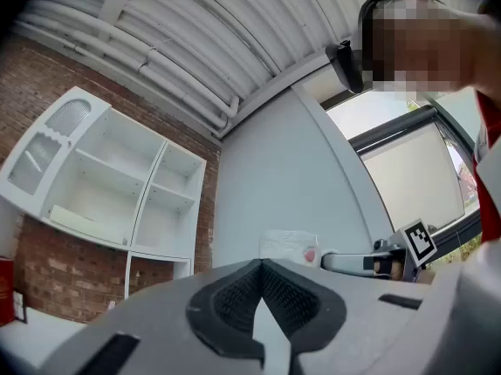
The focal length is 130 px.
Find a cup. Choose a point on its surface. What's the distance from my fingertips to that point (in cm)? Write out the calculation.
Where the fingertips would meet: pixel (266, 256), depth ≈ 11.0 cm
Cup: pixel (289, 246), depth ≈ 17.0 cm
Forward = object depth - fingertip depth = 17.0 - 11.0 = 6.0 cm
Right of the fingertips ≈ 3.5 cm
Down from the fingertips ≈ 1.6 cm
Distance = √(forward² + right² + down²) = √(6.0² + 3.5² + 1.6²) = 7.1 cm
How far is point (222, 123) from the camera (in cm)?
126.8
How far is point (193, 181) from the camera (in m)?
0.862
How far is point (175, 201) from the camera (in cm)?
72.2
